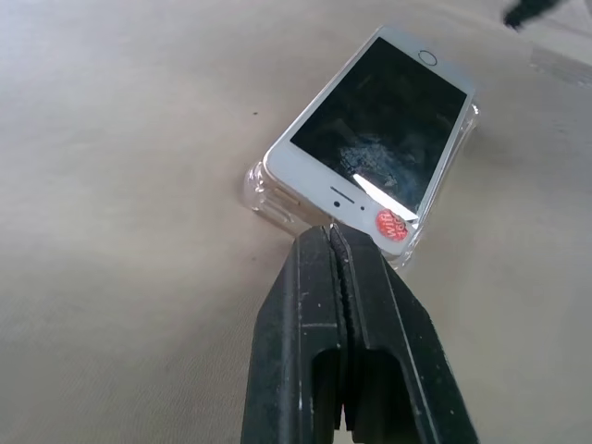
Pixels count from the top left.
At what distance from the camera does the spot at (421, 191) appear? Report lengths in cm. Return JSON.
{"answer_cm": 13.9}
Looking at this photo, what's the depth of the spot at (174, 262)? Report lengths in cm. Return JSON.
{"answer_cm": 10.5}
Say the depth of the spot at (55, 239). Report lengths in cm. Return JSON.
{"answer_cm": 10.1}
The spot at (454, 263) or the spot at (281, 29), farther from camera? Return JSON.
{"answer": "spot at (281, 29)"}
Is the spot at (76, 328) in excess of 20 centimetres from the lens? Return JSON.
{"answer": false}
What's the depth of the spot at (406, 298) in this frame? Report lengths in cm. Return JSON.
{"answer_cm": 6.6}
